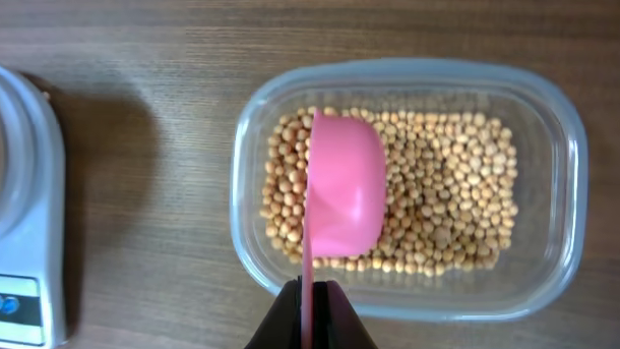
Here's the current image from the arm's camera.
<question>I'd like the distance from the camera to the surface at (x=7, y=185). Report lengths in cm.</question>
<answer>22cm</answer>
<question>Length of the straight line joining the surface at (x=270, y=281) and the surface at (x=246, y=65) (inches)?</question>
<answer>6in</answer>
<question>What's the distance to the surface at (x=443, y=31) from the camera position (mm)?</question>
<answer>218mm</answer>
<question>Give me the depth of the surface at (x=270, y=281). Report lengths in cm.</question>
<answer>16cm</answer>
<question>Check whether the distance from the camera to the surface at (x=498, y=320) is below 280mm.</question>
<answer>Yes</answer>
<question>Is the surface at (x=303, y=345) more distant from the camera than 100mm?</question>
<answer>No</answer>
